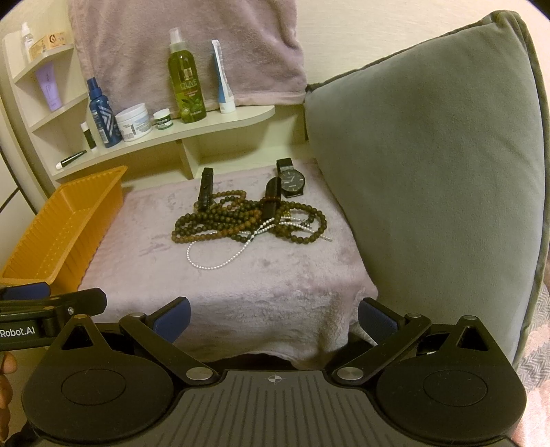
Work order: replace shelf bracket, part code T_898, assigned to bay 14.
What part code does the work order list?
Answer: T_898
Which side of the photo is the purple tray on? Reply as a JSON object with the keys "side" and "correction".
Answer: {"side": "left", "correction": "The tray is orange-yellow, not purple."}
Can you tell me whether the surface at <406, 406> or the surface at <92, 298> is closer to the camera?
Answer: The surface at <406, 406>
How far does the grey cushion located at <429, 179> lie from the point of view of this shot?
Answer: Approximately 0.219m
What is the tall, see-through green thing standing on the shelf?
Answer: It is a green bottle with a pale cap.
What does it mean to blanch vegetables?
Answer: Boil them briefly, then cool them in ice water.
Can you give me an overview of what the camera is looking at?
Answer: A surface draped with a pinkish-grey towel holds a tangle of beaded strings and some dark watches, with a big cushion standing on the right. Behind it is a pale shelf with bottles, tubs and tubes, and an orange-yellow tray sits on the left. Black gripper parts fill the bottom of the view.
